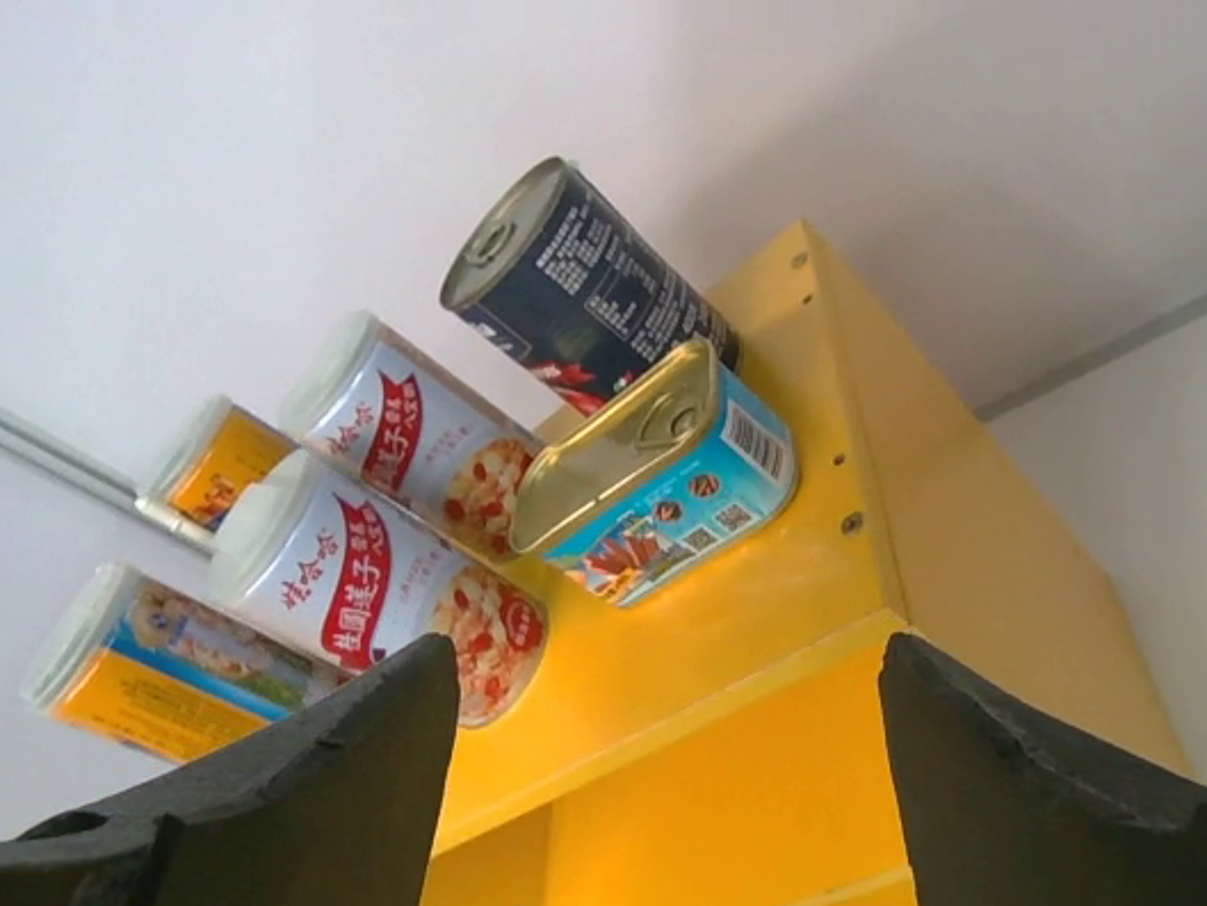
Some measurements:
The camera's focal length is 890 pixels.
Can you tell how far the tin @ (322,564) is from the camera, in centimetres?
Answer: About 31.5 cm from the camera.
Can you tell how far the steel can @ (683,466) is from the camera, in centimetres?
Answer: About 28.9 cm from the camera.
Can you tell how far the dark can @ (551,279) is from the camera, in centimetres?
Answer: About 32.8 cm from the camera.
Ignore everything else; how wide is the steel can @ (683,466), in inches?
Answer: That'd be about 3.7 in.
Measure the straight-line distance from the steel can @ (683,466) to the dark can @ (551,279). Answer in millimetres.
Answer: They're about 96 mm apart.
